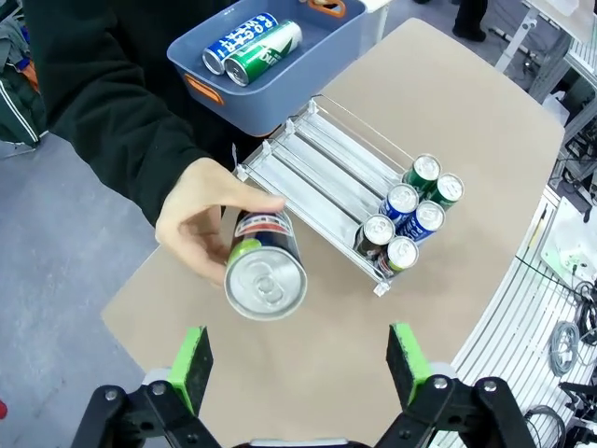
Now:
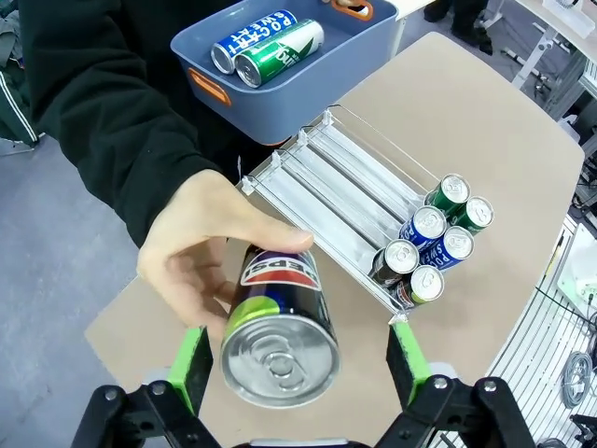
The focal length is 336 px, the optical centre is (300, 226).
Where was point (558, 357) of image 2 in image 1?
[544, 326]
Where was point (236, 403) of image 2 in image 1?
[239, 369]
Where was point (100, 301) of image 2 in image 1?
[109, 291]
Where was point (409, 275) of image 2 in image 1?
[386, 246]
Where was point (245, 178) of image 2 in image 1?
[239, 166]
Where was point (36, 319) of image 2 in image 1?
[48, 313]
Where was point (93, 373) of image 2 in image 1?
[108, 360]
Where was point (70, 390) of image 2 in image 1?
[84, 379]
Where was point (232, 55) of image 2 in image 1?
[221, 58]
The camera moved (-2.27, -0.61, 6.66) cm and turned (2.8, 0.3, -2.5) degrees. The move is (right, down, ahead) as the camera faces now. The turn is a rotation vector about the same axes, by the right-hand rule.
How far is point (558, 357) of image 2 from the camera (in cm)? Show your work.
Match in image 1: (544, 326)
Lens distortion: too large to triangulate
Depth ≈ 64.1 cm
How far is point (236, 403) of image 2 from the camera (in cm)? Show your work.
Match in image 1: (239, 369)
Lens distortion: too large to triangulate
Depth ≈ 49.5 cm
